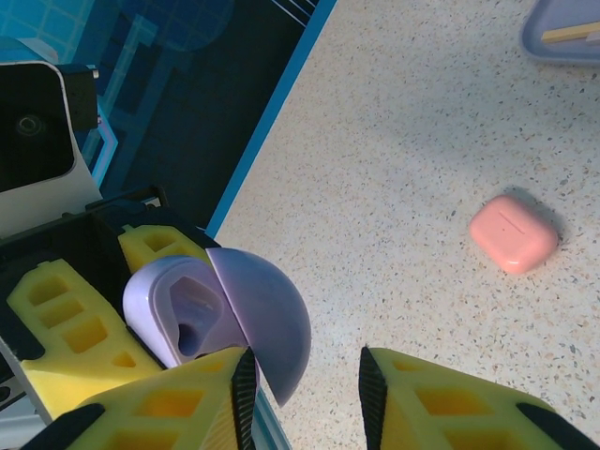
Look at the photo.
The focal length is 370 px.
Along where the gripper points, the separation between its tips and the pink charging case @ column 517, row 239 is 16.4 centimeters.
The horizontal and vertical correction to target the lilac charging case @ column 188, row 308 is 3.1 centimeters to the left and 1.0 centimeters up.
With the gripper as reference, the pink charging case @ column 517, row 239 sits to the right.
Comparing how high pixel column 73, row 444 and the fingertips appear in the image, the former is lower.
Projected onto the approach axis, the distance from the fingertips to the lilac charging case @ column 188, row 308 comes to 1.0 centimeters.
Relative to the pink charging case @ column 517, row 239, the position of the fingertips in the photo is lower.
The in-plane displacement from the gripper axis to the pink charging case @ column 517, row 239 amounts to 15.3 centimeters to the right and 5.0 centimeters down.
